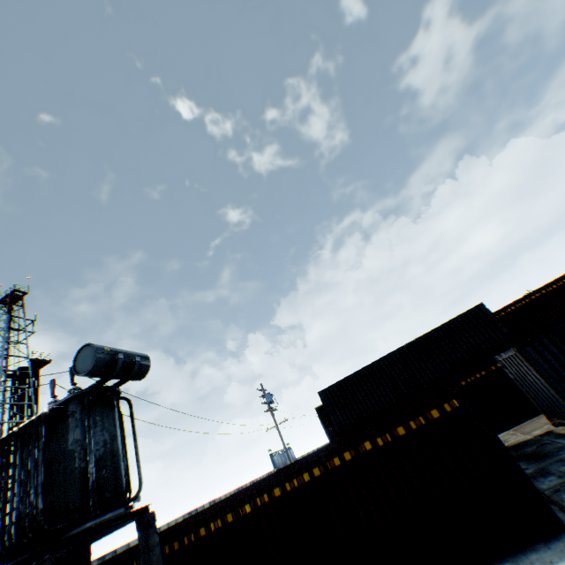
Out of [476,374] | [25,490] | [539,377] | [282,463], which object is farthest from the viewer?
[282,463]

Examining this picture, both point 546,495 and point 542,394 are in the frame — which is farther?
point 542,394

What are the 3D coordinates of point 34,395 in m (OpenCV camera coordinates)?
(-28.13, 12.89, 32.09)

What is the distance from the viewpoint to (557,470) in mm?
7539

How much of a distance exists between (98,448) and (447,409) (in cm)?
823

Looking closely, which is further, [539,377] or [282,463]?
[282,463]

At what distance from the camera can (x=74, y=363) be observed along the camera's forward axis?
714cm

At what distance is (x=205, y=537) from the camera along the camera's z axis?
7535mm

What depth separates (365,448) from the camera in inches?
275

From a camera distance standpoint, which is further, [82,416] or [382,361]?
[382,361]

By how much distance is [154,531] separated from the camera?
6.92 m

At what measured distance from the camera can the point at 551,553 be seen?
16.1 ft

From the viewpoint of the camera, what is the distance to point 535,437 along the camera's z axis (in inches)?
428

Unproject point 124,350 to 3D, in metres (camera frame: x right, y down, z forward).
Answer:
(-4.39, 1.91, 7.88)

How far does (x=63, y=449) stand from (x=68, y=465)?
17.1 inches

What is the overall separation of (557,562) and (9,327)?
158 ft

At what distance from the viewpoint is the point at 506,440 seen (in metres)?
12.4

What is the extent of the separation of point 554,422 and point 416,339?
819 centimetres

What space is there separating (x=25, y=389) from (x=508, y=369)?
156ft

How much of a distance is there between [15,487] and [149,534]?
3110 mm

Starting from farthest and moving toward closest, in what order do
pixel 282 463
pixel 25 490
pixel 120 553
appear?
pixel 282 463, pixel 120 553, pixel 25 490

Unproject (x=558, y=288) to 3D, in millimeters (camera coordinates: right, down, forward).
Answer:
(22781, 474, 23328)

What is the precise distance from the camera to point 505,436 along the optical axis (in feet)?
42.5
